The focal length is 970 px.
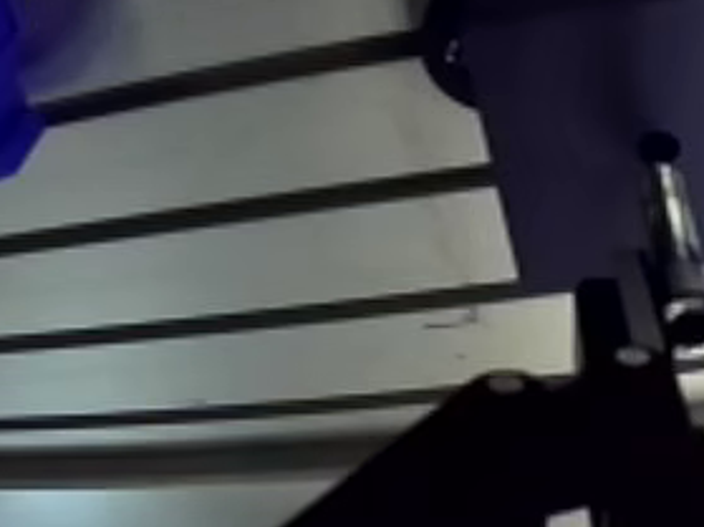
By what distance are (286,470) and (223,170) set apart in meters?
0.149

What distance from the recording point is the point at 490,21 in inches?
7.58

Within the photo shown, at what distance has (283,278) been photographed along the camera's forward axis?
0.343 m

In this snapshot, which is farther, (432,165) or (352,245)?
(352,245)

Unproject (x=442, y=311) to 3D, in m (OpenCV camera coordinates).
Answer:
(0.032, 0.017, 0.344)

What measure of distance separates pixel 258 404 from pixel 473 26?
24.4 cm

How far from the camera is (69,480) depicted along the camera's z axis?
437mm

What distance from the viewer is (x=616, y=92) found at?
0.197 m

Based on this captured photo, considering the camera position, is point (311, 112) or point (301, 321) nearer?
point (311, 112)

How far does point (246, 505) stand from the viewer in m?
0.423

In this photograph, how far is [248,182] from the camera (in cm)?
31.8

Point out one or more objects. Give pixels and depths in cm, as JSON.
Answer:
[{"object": "dark block", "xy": [586, 39], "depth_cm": 19.0}]

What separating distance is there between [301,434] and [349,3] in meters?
0.200

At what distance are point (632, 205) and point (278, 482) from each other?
0.788 feet

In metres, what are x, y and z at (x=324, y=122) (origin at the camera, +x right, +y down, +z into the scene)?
(-0.009, -0.043, 0.298)

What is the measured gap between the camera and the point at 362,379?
1.224 ft

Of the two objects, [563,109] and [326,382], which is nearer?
[563,109]

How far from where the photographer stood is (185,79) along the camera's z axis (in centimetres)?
30.2
